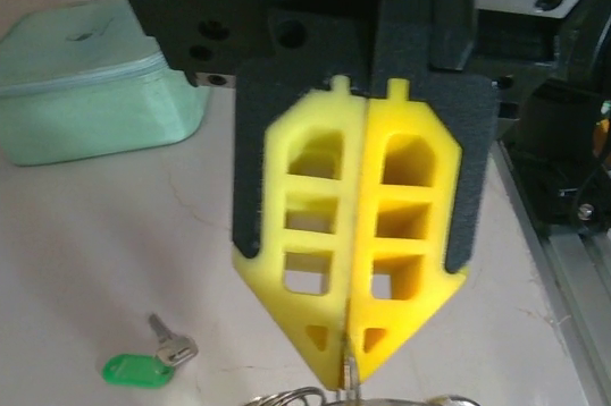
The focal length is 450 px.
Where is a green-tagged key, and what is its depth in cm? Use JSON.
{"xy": [127, 369], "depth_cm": 28.9}
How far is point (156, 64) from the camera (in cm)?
42.9
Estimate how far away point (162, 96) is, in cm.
45.0
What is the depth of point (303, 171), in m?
0.098
